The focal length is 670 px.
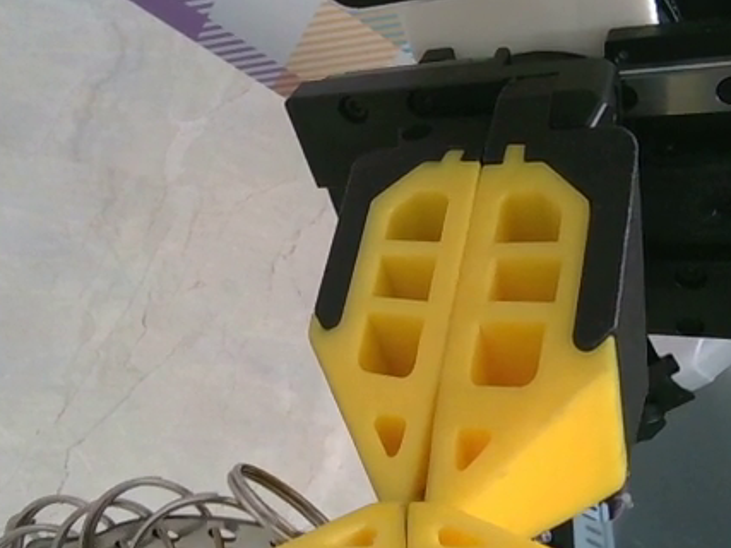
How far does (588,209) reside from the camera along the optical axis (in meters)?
0.104

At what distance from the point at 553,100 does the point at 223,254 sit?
15.55 inches

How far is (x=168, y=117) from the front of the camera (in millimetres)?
546

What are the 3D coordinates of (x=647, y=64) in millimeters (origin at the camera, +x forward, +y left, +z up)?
(128, -55, 41)

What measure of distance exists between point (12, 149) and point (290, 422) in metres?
0.251

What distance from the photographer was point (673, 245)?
14.2cm

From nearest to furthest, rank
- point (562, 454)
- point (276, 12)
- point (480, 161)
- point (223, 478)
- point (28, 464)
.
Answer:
point (562, 454) < point (480, 161) < point (28, 464) < point (223, 478) < point (276, 12)

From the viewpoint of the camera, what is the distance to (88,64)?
0.532 m

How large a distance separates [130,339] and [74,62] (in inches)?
9.68

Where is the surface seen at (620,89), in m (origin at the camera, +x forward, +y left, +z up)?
(0.127, -0.049, 0.035)

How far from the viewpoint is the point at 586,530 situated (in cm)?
51.6

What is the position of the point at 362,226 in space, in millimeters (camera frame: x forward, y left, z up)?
(121, 0, 8)

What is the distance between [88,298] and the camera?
410mm

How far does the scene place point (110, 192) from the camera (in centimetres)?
46.8

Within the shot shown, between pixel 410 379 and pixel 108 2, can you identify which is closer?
pixel 410 379

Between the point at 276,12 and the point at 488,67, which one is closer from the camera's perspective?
the point at 488,67

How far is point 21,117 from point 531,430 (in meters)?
0.470

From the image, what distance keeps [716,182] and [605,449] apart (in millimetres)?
64

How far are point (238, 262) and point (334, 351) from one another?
0.391 metres

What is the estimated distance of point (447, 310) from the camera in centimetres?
10.6

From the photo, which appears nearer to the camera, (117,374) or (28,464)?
(28,464)

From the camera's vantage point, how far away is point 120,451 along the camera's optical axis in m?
0.366

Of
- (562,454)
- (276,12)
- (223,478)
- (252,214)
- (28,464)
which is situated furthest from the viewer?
(276,12)
